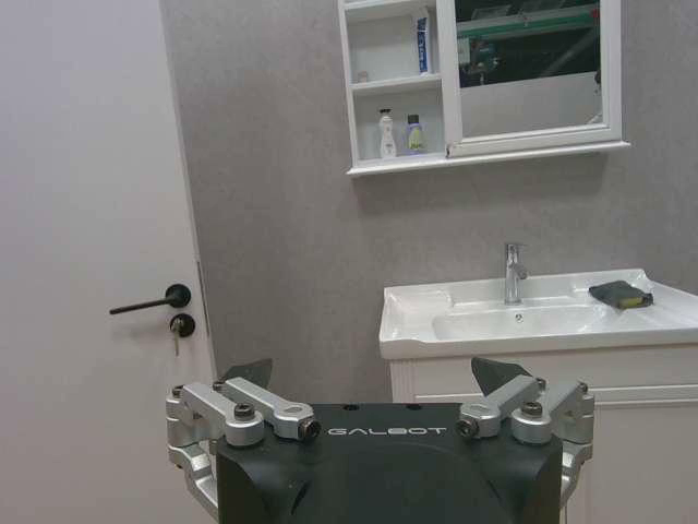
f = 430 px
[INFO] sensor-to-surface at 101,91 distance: 2.7 ft
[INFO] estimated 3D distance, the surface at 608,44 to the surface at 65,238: 4.6 ft
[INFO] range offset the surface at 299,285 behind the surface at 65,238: 1.9 ft
